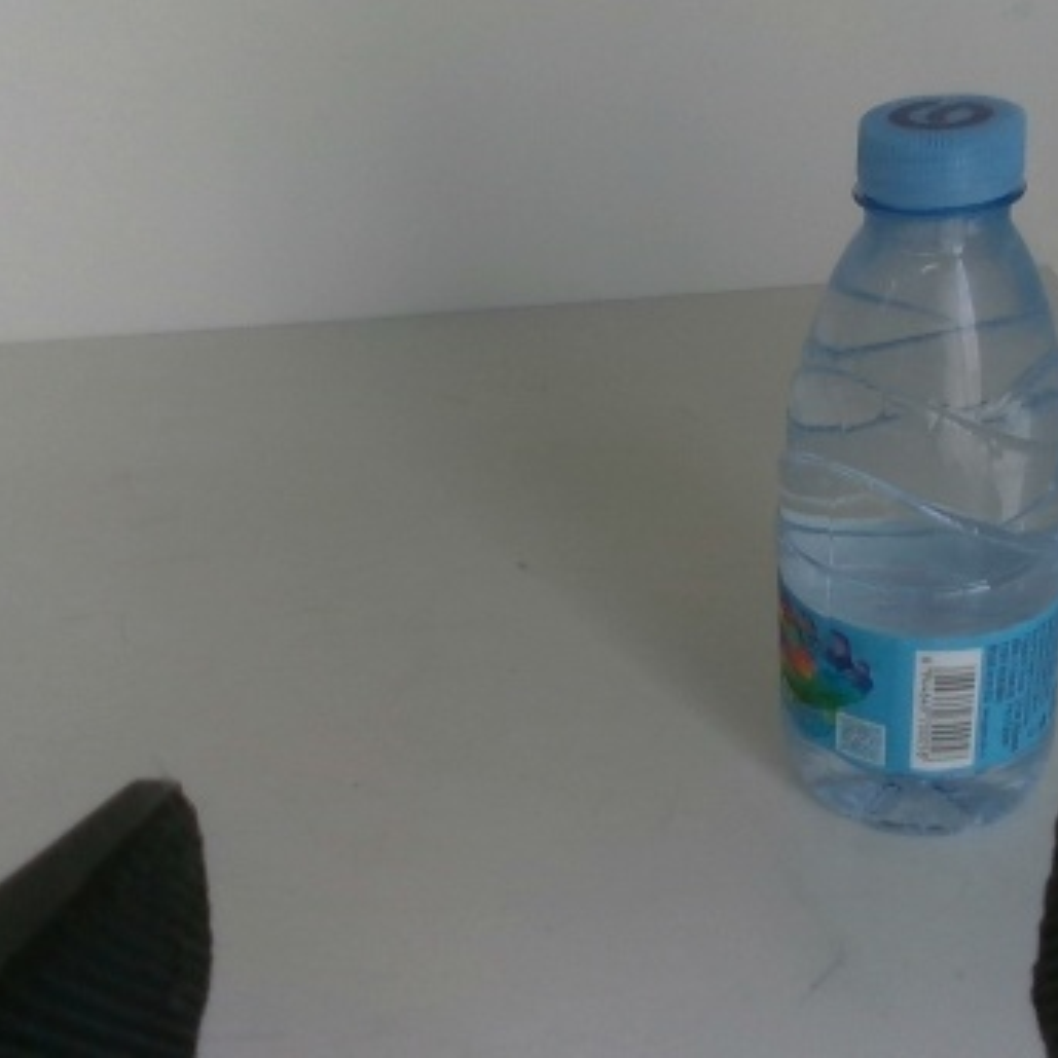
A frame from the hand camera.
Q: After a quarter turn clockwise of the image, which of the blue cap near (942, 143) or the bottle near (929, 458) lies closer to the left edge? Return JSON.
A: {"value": "the bottle"}
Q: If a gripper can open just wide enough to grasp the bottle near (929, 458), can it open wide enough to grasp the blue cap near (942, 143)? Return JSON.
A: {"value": "yes"}
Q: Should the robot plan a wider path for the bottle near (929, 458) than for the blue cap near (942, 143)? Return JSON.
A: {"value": "yes"}
